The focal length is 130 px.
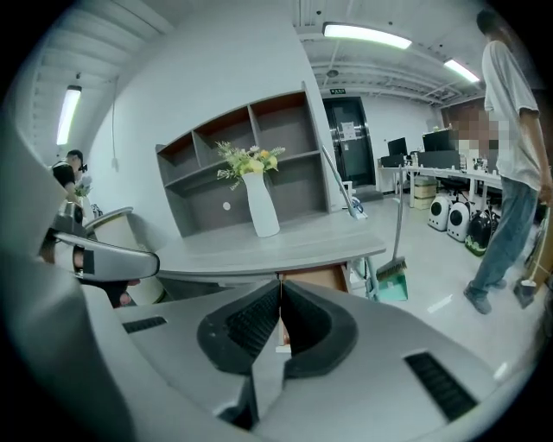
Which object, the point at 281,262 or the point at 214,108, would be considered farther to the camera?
the point at 214,108

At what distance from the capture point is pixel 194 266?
380 mm

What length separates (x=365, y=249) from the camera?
0.276m

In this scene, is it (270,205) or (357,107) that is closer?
(270,205)

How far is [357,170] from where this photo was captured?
3064 mm

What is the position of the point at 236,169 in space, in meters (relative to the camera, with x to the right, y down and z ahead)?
(-0.154, -0.175, 0.450)

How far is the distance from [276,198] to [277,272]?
1.409 feet

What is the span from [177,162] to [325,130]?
920mm

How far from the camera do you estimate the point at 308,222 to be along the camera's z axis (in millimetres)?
534

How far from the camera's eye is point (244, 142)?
62.1cm

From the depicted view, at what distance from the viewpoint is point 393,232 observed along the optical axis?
1410mm

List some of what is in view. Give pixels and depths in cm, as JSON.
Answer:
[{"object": "drawer", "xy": [320, 279], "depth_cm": 38.0}]

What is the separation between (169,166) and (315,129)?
0.892 m

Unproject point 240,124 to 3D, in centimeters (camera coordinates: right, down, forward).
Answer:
(-20.2, -49.6, 59.6)

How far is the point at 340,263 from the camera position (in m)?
0.340

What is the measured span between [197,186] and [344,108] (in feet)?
13.087

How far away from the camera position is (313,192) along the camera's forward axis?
669mm

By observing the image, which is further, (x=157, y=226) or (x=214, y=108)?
(x=157, y=226)
